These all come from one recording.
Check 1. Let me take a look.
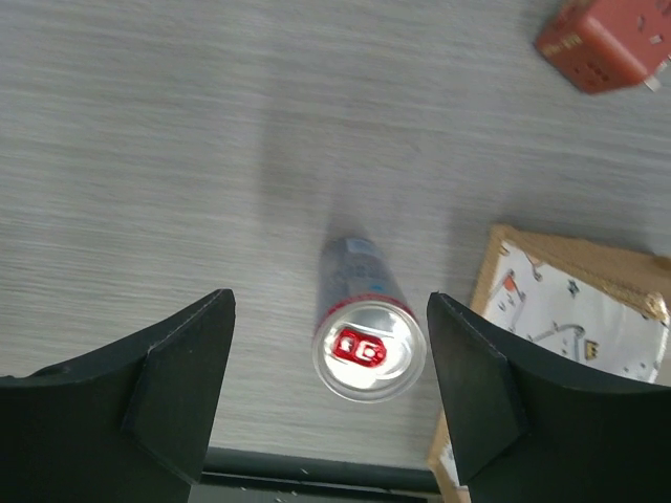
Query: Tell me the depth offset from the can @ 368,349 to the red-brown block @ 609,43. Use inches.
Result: 1.8 inches
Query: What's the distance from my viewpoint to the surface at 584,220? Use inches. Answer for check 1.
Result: 12.3 inches
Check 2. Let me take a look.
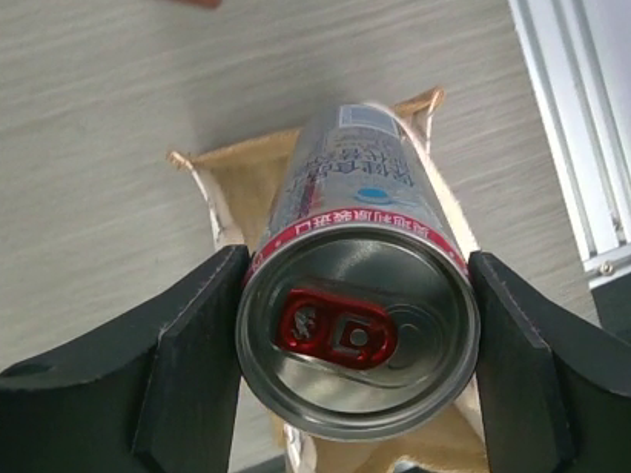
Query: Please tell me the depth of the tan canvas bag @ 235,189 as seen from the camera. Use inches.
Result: 16.2 inches
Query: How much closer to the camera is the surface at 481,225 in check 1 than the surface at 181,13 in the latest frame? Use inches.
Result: 4.5 inches
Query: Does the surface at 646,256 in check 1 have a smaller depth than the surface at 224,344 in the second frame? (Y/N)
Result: N
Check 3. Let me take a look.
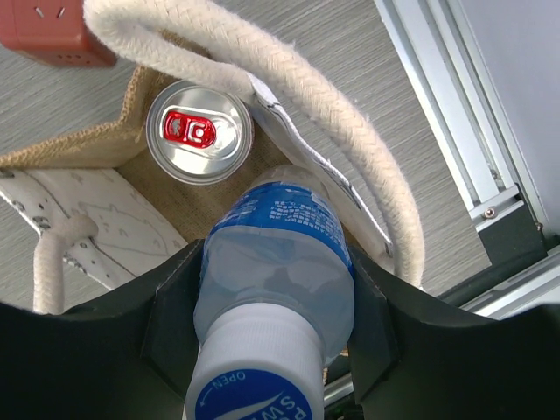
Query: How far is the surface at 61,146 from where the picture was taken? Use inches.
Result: 6.9 inches
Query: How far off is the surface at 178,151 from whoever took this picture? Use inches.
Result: 6.7 inches
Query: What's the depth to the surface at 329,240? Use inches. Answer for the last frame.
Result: 4.3 inches
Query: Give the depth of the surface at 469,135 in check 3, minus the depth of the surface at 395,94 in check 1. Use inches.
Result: 2.0 inches
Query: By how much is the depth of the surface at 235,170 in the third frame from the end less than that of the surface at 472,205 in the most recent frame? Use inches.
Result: 2.1 inches
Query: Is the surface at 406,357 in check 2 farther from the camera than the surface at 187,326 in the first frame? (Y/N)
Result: Y
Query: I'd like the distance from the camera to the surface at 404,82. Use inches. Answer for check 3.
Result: 12.0 inches
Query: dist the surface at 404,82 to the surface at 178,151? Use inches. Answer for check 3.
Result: 9.0 inches
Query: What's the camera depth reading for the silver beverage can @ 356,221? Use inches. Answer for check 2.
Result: 4.8 inches
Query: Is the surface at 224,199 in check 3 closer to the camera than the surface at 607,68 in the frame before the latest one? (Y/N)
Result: Y
